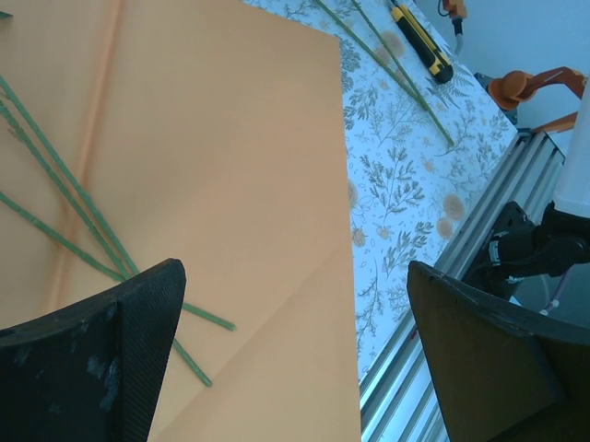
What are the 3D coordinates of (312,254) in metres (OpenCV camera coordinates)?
(0.023, 0.035, 0.386)

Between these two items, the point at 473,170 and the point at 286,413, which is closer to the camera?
the point at 286,413

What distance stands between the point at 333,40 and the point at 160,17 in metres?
0.226

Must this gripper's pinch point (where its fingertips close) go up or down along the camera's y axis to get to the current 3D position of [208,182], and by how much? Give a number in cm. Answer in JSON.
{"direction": "up", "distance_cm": 5.8}

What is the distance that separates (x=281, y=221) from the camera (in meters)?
0.382

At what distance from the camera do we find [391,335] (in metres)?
0.400

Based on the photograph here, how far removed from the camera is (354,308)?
390 millimetres

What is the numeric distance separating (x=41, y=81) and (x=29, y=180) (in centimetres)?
9.5

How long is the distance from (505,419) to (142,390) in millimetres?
98

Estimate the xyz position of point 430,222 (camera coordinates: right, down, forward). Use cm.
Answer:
(18.2, 0.1, 47.3)

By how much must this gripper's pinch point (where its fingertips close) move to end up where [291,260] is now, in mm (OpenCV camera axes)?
(-1, 21, 225)

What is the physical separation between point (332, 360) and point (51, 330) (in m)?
0.322

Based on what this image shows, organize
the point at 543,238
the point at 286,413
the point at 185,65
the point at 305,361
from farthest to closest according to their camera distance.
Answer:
the point at 543,238
the point at 185,65
the point at 305,361
the point at 286,413

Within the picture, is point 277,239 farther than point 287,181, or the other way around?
point 287,181

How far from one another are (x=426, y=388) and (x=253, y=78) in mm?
405

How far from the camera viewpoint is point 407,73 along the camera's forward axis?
542mm

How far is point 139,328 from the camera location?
107 mm

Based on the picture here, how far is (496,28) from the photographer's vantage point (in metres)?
0.613

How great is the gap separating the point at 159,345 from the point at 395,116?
1.530ft

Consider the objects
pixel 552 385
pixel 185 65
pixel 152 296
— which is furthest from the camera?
pixel 185 65

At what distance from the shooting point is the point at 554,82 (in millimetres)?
608

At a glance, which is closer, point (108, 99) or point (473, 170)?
point (108, 99)

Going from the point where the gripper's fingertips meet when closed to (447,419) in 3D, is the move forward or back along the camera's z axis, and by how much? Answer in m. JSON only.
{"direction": "back", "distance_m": 0.041}

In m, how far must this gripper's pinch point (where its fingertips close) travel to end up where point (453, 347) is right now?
0.067

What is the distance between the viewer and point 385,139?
18.99 inches

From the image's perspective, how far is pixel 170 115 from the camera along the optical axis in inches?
14.28

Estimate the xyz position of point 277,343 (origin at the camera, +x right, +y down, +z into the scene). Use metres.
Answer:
(-0.014, 0.117, 0.344)
